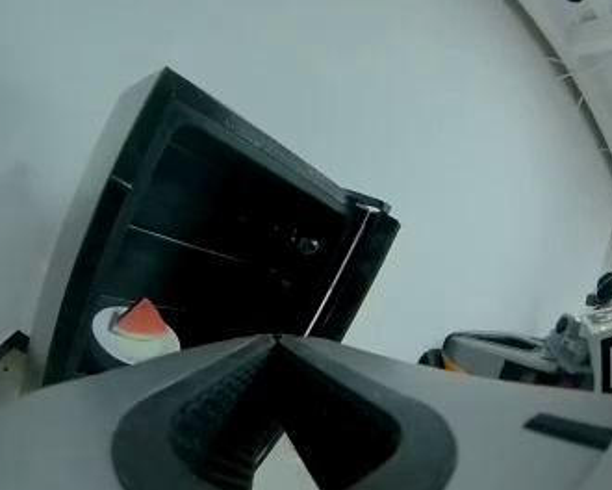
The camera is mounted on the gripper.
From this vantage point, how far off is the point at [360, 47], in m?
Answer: 0.96 meters.
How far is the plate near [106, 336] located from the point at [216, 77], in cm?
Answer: 86 centimeters.
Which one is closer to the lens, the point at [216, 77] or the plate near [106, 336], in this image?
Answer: The plate near [106, 336].
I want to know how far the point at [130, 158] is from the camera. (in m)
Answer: 0.20 meters.
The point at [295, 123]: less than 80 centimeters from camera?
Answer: Nope.
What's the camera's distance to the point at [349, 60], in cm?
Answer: 96 centimeters.
